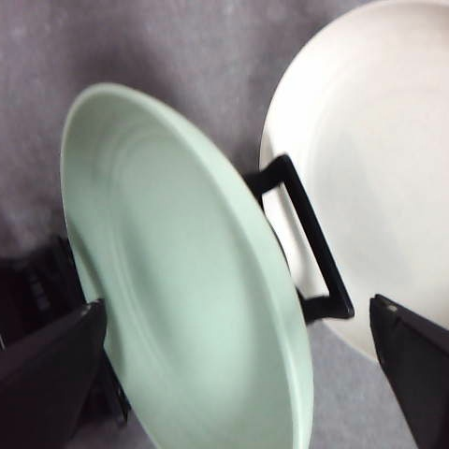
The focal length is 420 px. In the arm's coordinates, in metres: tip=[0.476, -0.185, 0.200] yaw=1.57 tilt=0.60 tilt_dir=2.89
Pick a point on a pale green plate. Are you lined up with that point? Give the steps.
Pale green plate: pixel (172, 240)
Where the gripper would land, going straight down: (215, 314)
Offset right in the picture ≈ -0.021 m
Offset up in the picture ≈ 0.035 m
Picture right, in the arm's axes = (cos(yaw), sin(yaw)) = (cos(1.57), sin(1.57)) = (0.001, 1.000)
Picture up, in the arm's axes = (-sin(yaw), cos(yaw)) = (-1.000, 0.001)
Move = offset right × picture right + offset up × picture up = -0.021 × (0.001, 1.000) + 0.035 × (-1.000, 0.001) = (-0.035, -0.021) m
New position = tip + move = (0.476, -0.185) + (-0.035, -0.021) = (0.441, -0.206) m
Length of the move = √((-0.035)² + (-0.021)²) = 0.041 m
Lined up (within 0.02 m)? 0.041 ≥ 0.02, so no
